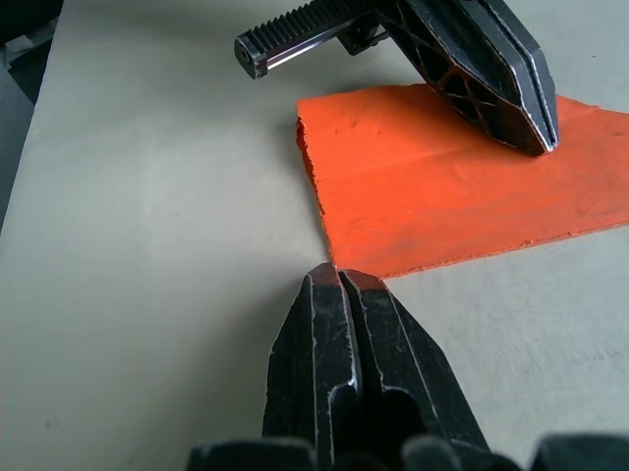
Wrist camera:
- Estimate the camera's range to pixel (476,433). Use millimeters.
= 55
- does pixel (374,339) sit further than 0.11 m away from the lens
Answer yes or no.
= No
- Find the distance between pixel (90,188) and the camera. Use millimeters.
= 137
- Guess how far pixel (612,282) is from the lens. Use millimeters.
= 101
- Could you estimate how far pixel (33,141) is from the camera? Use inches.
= 6.1
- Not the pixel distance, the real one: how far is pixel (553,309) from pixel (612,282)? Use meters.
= 0.018
